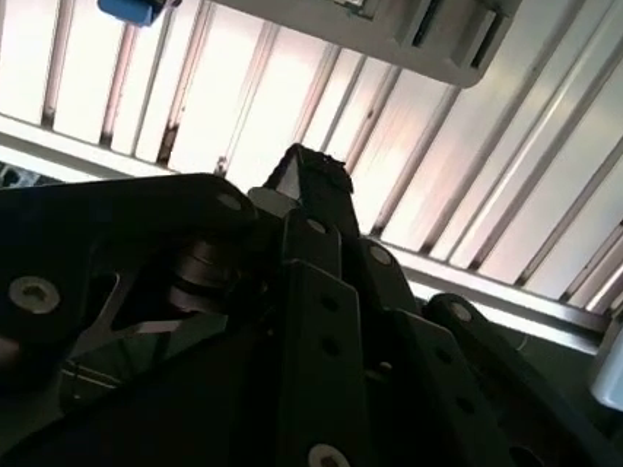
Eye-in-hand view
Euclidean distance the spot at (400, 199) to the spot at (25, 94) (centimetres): 26.1
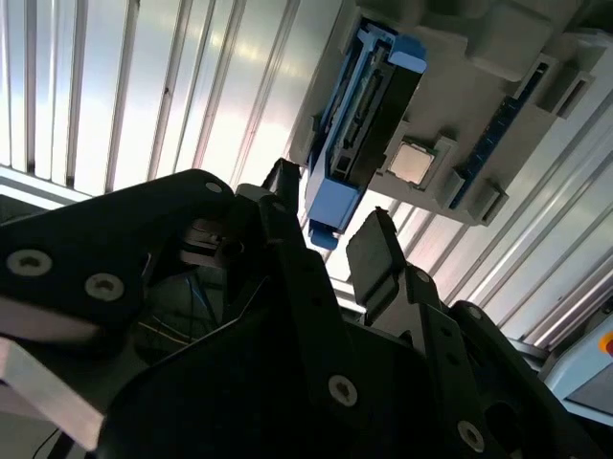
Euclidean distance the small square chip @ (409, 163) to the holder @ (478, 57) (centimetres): 16.5
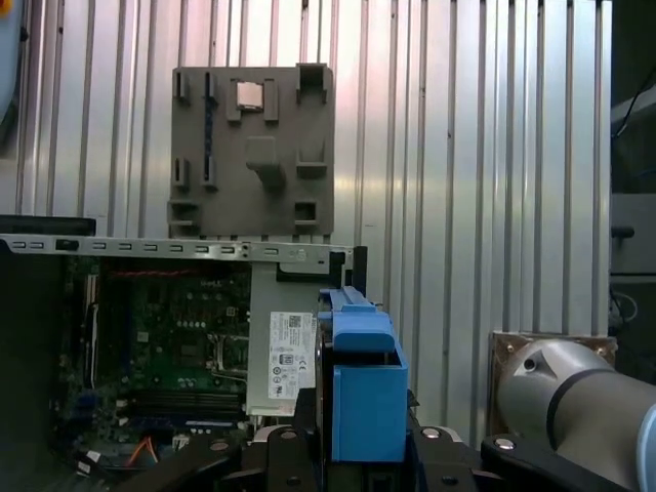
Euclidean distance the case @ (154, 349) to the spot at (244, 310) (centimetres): 12.1
